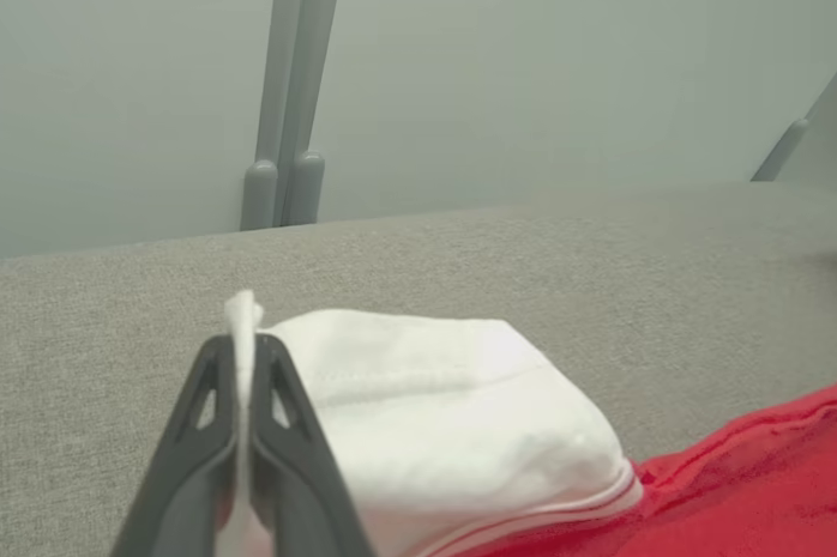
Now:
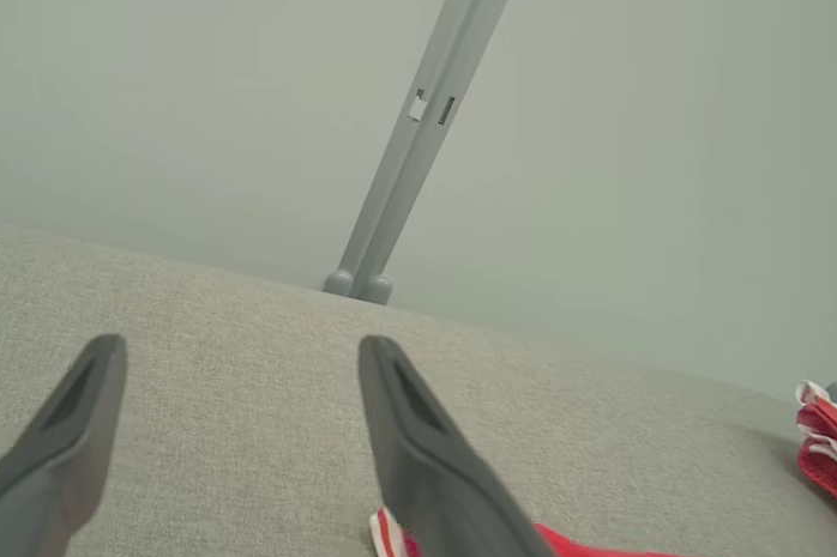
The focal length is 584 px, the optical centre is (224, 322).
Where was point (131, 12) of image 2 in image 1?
out of view
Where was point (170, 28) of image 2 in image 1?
out of view
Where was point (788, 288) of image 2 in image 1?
[750, 33]
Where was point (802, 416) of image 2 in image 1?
out of view
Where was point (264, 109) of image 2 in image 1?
out of view
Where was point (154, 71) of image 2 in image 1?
out of view
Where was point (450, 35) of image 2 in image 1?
out of view
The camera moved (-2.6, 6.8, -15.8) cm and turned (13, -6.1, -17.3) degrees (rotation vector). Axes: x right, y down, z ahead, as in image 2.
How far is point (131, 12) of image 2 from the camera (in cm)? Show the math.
Match in image 1: out of view, so can't triangulate
Depth ≈ 61.5 cm
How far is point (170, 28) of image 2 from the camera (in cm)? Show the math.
Match in image 1: out of view, so can't triangulate
Depth ≈ 62.9 cm
